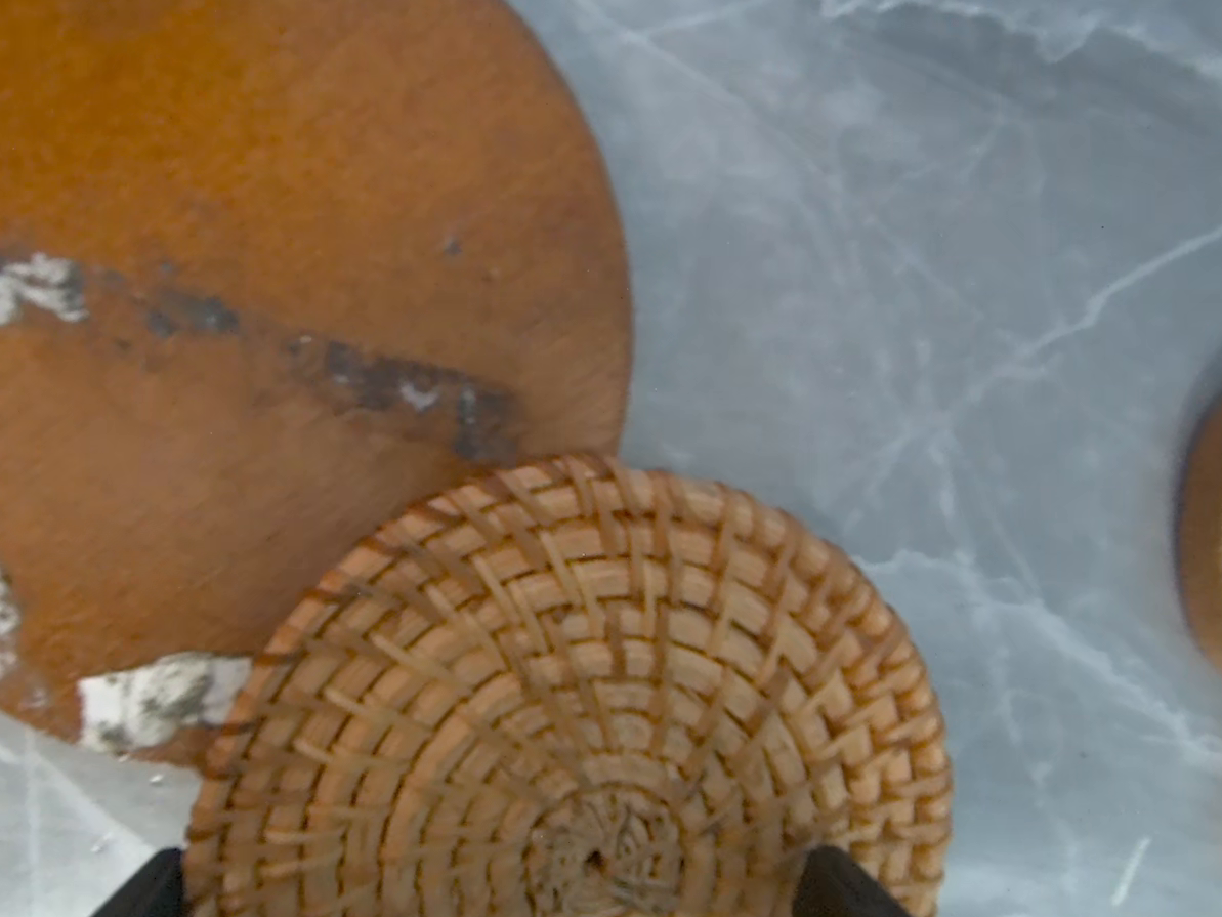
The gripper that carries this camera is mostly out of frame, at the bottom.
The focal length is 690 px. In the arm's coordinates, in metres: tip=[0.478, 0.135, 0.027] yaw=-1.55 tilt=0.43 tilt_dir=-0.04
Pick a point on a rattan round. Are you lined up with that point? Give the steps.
Rattan round: pixel (561, 747)
Going straight down, the gripper lands at: (502, 884)
Offset right in the picture ≈ 0.007 m
Offset up in the picture ≈ 0.021 m
Picture right, in the arm's axes = (cos(yaw), sin(yaw)) = (cos(-1.55), sin(-1.55)) = (0.021, -1.000)
Picture up, in the arm's axes = (-sin(yaw), cos(yaw)) = (1.000, 0.021)
Move = offset right × picture right + offset up × picture up = 0.007 × (0.021, -1.000) + 0.021 × (1.000, 0.021) = (0.021, -0.007) m
Goal = tip + move = (0.478, 0.135) + (0.021, -0.007) = (0.499, 0.128) m
Distance to move = √(0.021² + (-0.007)²) = 0.022 m
Lined up (within 0.02 m)? 0.022 ≥ 0.02, so no
